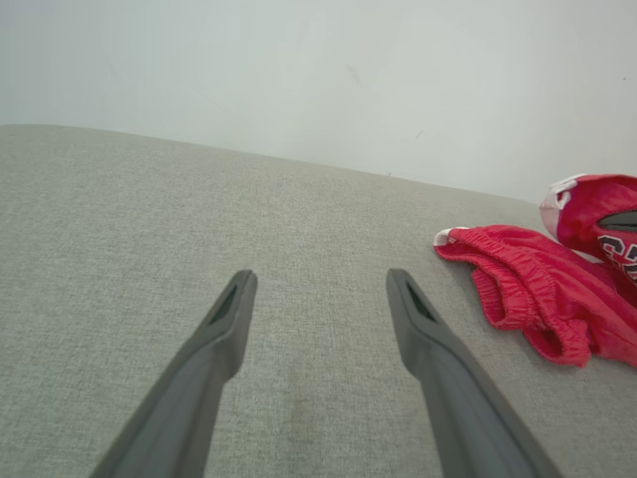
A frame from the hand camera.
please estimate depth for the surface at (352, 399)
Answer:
It's about 16.2 cm away.
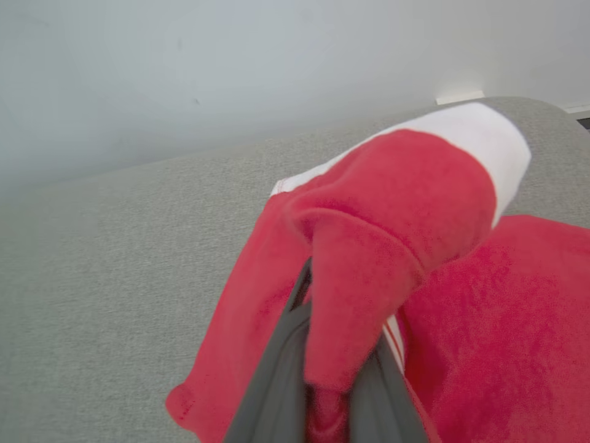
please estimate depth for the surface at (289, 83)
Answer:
It's about 48.4 cm away.
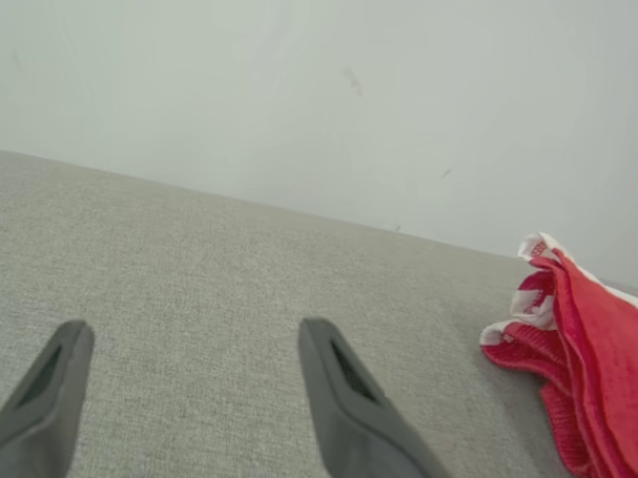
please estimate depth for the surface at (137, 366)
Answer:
It's about 22.1 cm away.
